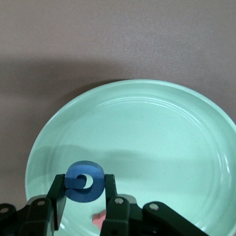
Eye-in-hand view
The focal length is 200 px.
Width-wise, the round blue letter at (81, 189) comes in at 3.0 cm.
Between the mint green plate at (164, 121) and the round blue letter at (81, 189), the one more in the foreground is the round blue letter.
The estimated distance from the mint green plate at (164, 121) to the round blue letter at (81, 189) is 9.4 cm.
